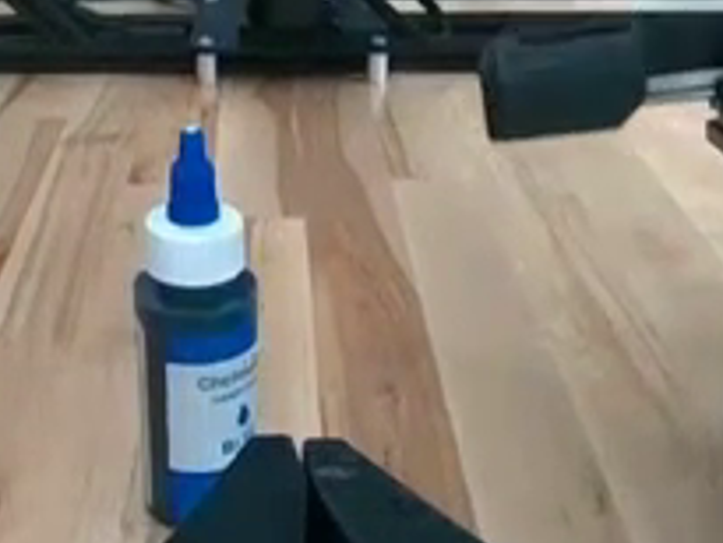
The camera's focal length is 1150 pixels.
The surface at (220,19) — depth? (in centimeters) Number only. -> 74.8
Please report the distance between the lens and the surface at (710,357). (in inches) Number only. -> 17.6
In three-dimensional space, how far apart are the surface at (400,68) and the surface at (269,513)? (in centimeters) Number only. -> 67.8
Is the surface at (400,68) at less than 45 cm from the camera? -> No.
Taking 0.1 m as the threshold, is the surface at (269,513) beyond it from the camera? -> No.
